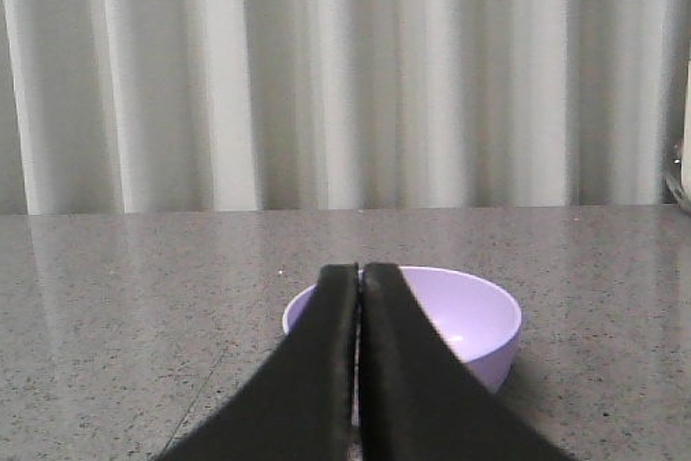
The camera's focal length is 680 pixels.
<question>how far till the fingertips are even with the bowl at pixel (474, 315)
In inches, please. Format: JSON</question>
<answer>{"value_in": 9.8}</answer>
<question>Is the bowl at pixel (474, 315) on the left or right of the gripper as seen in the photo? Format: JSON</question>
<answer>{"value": "right"}</answer>
